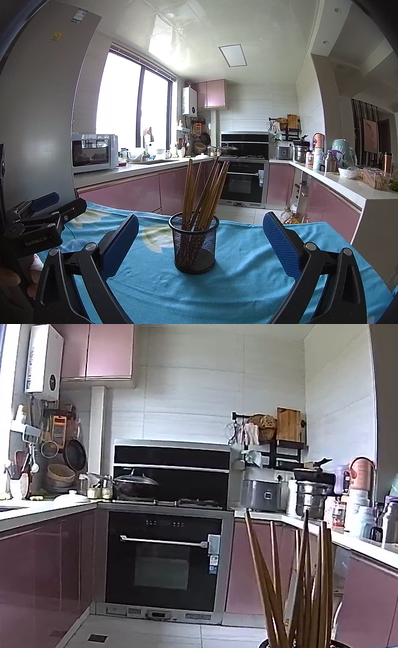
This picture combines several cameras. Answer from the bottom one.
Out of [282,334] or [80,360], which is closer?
[80,360]

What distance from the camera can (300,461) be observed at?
299.2 centimetres

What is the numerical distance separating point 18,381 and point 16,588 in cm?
163.9

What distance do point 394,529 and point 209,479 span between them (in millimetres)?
1684

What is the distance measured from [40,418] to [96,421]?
470mm

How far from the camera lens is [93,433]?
9.503 feet

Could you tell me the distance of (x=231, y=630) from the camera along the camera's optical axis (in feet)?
7.787

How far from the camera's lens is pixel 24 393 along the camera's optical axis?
2341 mm

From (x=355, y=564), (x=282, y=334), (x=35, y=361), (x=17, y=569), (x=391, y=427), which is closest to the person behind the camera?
(x=17, y=569)

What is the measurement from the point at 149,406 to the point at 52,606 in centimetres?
187.5

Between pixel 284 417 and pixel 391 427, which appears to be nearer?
pixel 391 427

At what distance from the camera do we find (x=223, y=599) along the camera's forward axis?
2.436 m

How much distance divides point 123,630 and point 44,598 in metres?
0.834

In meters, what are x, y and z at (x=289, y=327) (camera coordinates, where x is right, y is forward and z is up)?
(0.775, 2.825, 1.312)

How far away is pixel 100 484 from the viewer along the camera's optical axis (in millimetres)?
2744

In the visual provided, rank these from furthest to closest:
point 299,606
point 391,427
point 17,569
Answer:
1. point 391,427
2. point 17,569
3. point 299,606

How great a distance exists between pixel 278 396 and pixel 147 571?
177.7 centimetres

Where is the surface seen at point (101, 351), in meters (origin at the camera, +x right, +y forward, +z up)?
(-0.707, 2.704, 1.068)

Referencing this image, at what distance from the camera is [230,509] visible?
2.636 m

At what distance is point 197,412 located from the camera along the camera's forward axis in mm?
3003

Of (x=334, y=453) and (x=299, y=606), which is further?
(x=334, y=453)

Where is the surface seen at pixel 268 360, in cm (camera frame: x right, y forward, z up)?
(62.2, 303.4, 107.7)

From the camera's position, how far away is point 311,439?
9.488 ft
